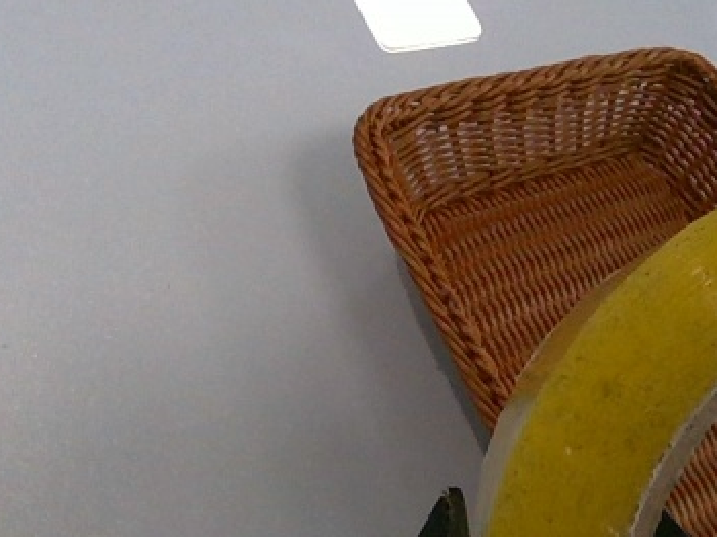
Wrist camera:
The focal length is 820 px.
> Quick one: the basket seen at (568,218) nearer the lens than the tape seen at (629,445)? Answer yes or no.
no
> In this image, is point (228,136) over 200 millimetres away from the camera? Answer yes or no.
yes
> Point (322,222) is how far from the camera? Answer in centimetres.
47.4 centimetres
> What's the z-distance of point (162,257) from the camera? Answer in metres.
0.452 metres
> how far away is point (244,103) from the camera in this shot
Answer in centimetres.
52.0 centimetres
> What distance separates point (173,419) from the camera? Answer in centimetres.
40.1 centimetres
